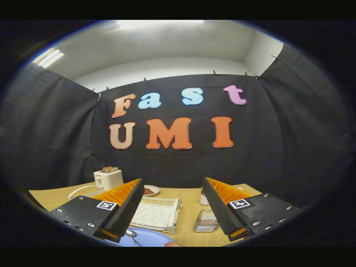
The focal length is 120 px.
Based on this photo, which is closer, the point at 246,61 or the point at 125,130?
the point at 125,130

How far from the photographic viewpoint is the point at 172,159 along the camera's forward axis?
31.05 inches

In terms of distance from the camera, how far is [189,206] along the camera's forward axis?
0.489 meters

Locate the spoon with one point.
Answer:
(132, 234)

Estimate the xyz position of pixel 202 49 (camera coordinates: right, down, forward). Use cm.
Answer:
(33.7, -123.8, 118.1)

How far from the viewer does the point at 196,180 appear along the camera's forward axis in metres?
0.737

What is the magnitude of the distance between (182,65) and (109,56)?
1.009m

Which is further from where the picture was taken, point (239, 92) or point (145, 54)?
point (145, 54)

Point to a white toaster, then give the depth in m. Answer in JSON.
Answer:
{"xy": [108, 179], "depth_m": 0.564}

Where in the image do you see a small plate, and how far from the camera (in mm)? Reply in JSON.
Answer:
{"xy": [151, 190], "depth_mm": 642}

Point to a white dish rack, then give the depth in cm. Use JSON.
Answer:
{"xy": [156, 213], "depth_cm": 39.2}

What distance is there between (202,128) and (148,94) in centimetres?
52.6

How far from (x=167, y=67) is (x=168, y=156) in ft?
3.715

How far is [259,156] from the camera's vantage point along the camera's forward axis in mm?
716

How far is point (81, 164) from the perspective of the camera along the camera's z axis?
78.9 cm

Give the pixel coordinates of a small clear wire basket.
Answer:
[205, 221]

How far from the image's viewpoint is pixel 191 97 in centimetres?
86.5

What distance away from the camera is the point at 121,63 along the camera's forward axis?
4.245 feet

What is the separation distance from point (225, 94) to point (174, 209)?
89.2cm

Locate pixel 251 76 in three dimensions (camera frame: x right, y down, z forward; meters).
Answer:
(0.697, -0.611, 0.854)

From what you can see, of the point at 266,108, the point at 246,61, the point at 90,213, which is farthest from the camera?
the point at 246,61

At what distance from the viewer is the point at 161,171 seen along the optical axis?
2.551ft

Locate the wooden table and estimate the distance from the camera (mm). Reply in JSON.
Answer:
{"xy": [188, 211], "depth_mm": 437}
